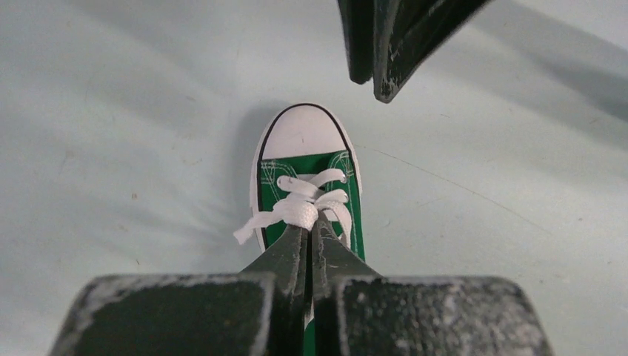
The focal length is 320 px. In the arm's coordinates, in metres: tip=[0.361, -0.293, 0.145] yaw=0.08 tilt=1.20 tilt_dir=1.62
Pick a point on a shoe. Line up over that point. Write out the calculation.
Shoe: at (306, 182)
Going straight down, the gripper lands at: (299, 248)
Gap right in the image ≈ 0.003 m
Gap up in the image ≈ 0.044 m
Image right, in the arm's axes = (cos(yaw), sin(yaw)) = (cos(0.08), sin(0.08)) = (0.997, 0.080)
Image up, in the arm's axes = (-sin(yaw), cos(yaw)) = (-0.080, 0.997)
Move = gap right · image right + gap up · image up = 0.003 · (0.997, 0.080) + 0.044 · (-0.080, 0.997) = (-0.001, 0.044) m
New position = tip + move = (0.361, -0.293) + (-0.001, 0.044) = (0.360, -0.249) m
Length of the move = √((-0.001)² + 0.044²) = 0.044 m
Lined up before the move (within 0.02 m)? 0.044 ≥ 0.02, so no
